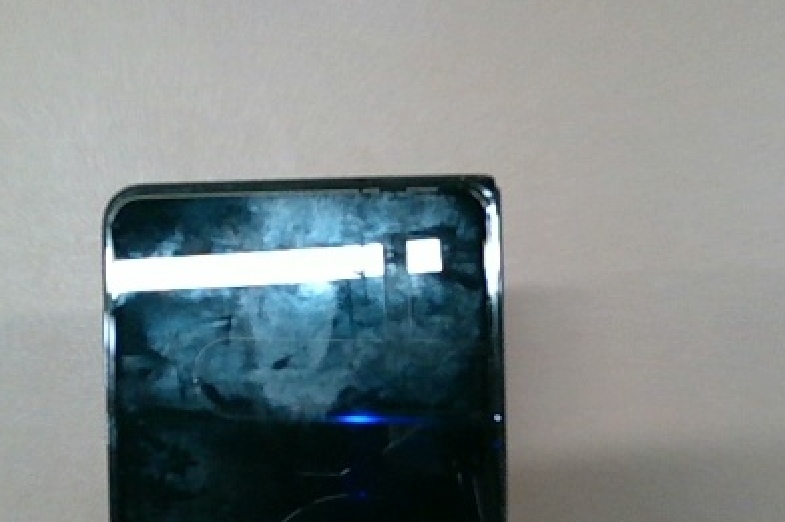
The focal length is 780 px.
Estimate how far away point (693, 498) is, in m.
0.23
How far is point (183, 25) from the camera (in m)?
0.22
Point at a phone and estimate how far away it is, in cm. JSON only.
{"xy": [302, 330], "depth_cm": 13.6}
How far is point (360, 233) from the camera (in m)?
0.14
